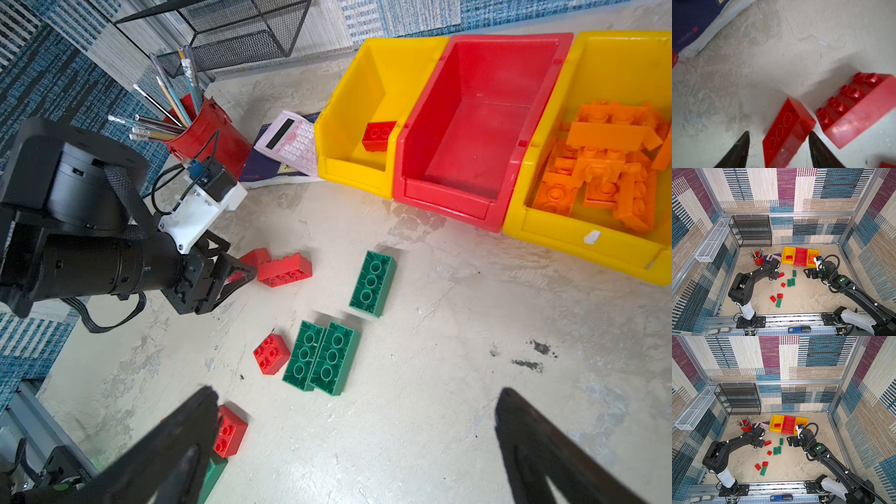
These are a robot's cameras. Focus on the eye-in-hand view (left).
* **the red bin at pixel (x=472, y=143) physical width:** 120 mm
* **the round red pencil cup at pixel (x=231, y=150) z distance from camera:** 476 mm
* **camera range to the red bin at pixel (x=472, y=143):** 347 mm
